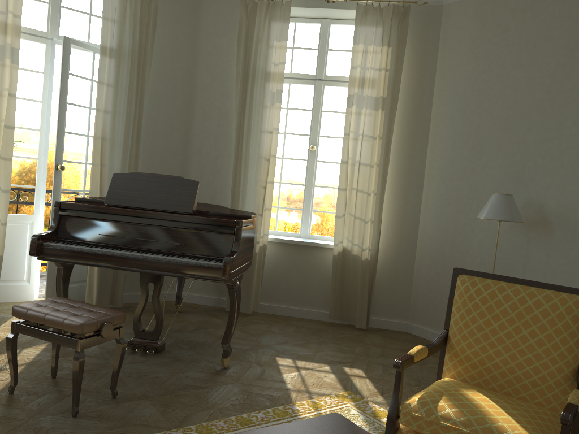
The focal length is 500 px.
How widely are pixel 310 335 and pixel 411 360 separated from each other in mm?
2708

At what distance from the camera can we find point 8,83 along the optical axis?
4.55m

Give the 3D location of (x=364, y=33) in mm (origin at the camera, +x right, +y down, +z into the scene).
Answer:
(783, -1924, 5240)

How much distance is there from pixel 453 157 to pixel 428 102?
2.25 ft

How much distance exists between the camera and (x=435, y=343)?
2557 mm

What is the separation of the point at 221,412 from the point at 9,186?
3.00 meters

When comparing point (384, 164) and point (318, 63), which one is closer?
point (384, 164)

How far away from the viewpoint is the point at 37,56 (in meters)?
5.04

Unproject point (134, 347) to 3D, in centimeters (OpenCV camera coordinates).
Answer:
(-125, 106, 407)

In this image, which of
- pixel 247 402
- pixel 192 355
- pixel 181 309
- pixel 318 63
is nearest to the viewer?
pixel 247 402

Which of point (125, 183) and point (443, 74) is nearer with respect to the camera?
point (125, 183)

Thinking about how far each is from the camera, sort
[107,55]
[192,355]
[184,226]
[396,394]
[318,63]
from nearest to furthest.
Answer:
[396,394], [184,226], [192,355], [107,55], [318,63]

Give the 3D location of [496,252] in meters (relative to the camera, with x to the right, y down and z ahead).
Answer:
(1.78, 0.31, 4.31)

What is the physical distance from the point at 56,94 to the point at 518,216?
1072cm

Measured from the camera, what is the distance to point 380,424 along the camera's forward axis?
124 inches

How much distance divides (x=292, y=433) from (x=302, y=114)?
441 centimetres

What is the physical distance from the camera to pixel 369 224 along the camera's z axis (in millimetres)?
5288

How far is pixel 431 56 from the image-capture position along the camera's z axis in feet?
17.4

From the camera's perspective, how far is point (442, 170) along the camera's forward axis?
17.0ft

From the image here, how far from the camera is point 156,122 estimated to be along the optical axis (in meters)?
5.51

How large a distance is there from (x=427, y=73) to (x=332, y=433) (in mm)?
4305

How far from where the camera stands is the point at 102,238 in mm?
3824

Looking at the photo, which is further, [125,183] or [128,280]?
[128,280]
